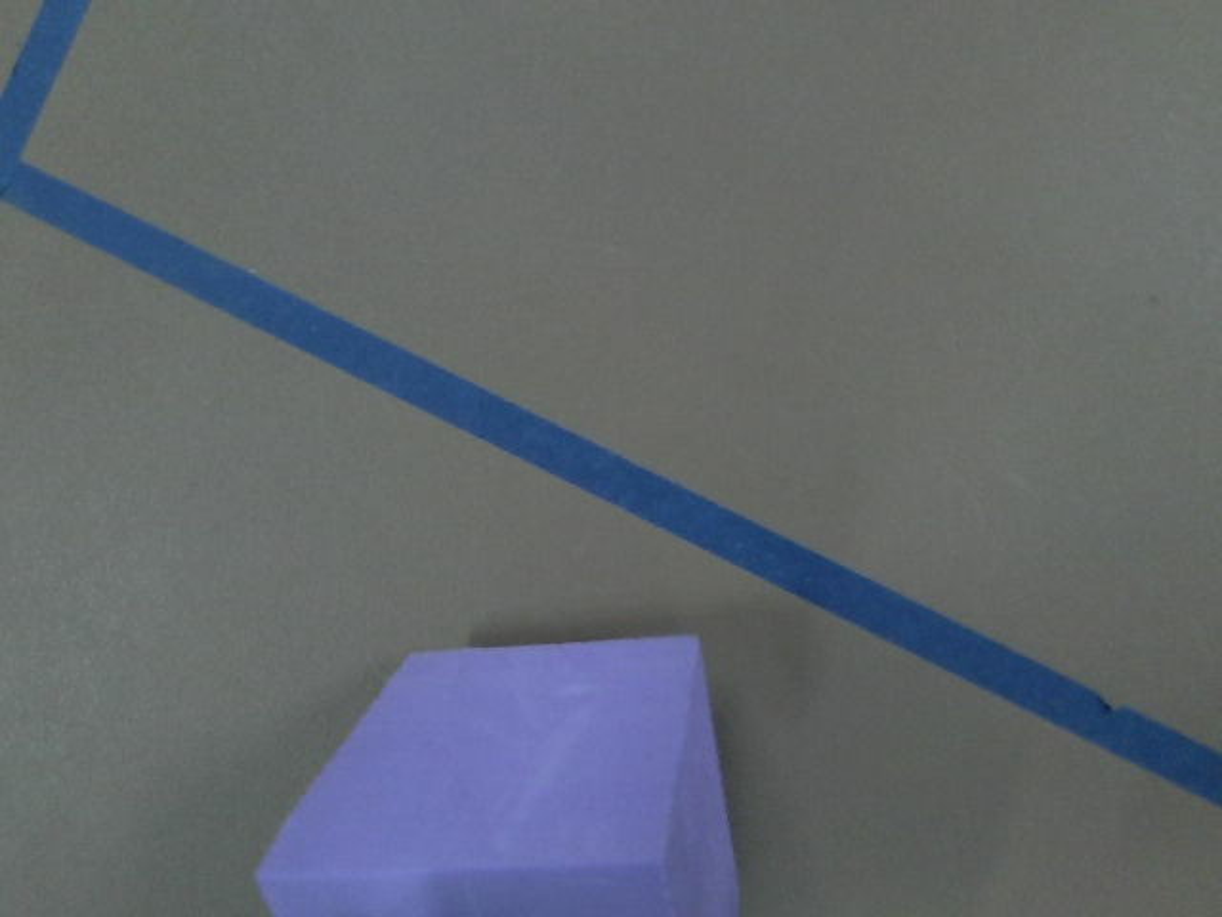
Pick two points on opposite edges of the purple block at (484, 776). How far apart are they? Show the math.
Physical span ~ 6.5 cm
Opposite edges: (319, 776), (718, 776)
Span in pixels = 718 - 319 = 399 px
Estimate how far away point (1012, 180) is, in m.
0.181
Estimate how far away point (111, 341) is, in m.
0.195
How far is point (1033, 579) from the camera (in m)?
0.183
